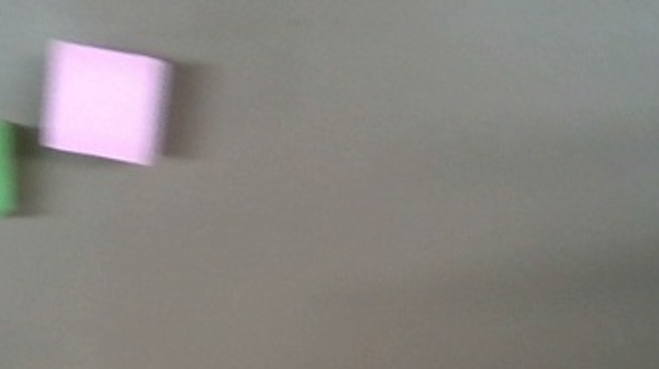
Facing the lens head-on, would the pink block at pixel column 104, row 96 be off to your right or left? Right.
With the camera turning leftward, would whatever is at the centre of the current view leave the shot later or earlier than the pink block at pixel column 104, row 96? Earlier.
